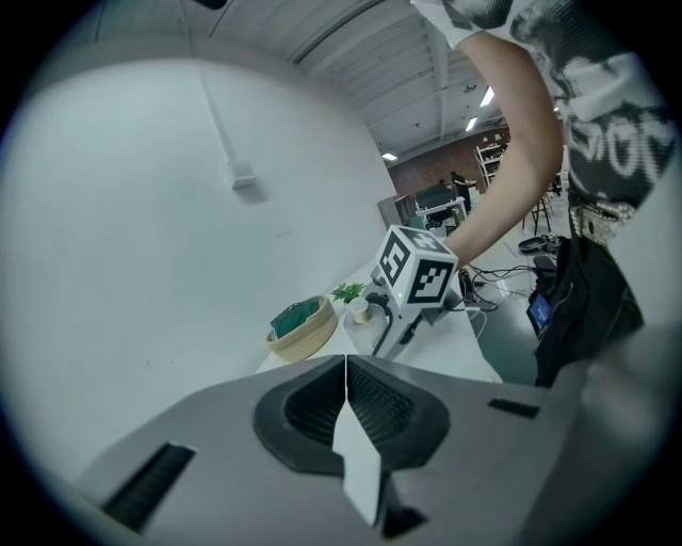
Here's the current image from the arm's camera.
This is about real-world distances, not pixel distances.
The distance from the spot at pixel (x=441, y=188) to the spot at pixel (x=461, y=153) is 266 centimeters.
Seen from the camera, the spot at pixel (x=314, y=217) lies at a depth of 76 centimeters.
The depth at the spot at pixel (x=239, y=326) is 44 centimeters.
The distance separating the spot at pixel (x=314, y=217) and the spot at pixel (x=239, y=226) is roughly 37 centimeters.
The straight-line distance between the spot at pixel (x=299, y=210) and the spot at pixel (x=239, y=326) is 54 centimeters.
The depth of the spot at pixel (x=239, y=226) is 48 centimeters.
